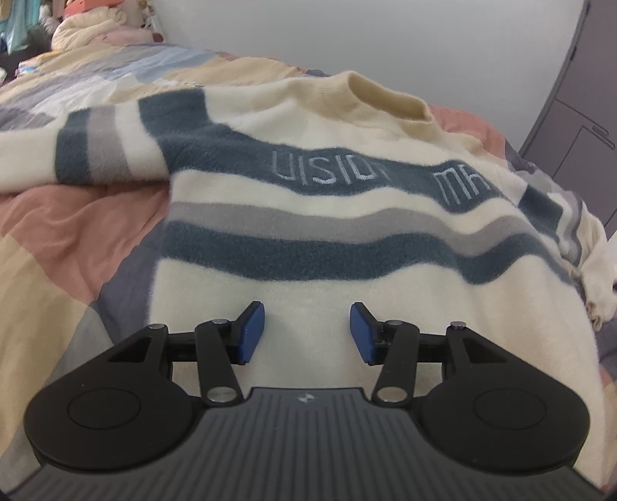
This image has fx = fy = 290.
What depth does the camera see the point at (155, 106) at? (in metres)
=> 0.256 metres
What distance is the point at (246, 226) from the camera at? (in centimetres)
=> 18.7 centimetres
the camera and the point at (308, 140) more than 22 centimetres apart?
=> yep
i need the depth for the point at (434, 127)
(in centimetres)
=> 40.1 centimetres
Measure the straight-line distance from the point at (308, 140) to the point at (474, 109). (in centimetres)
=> 159.9 centimetres
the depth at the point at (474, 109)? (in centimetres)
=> 138.0 centimetres
